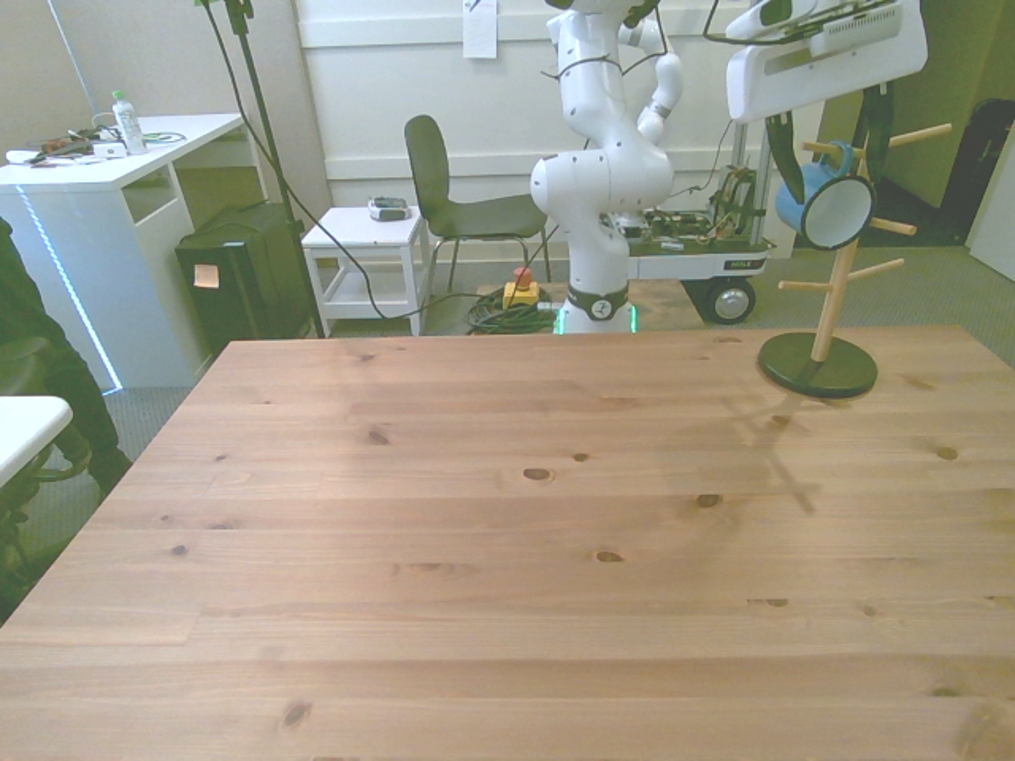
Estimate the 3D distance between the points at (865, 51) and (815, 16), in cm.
6.7
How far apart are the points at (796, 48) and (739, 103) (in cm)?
7.5
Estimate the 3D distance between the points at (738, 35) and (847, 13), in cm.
10.3
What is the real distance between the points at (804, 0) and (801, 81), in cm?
7.3
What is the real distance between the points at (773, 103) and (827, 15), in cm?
8.8
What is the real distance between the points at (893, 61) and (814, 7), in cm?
11.1
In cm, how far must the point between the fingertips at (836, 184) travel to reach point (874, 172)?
4.0
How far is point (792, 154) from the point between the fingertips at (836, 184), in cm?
6.8
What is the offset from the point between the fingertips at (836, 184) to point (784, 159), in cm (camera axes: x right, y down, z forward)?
-6.4, -2.3, -1.4
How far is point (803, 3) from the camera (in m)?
0.603
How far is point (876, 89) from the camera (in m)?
0.652
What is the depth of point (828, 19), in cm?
61.4
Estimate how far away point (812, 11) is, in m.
0.604
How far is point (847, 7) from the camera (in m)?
0.613
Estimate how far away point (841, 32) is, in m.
0.629
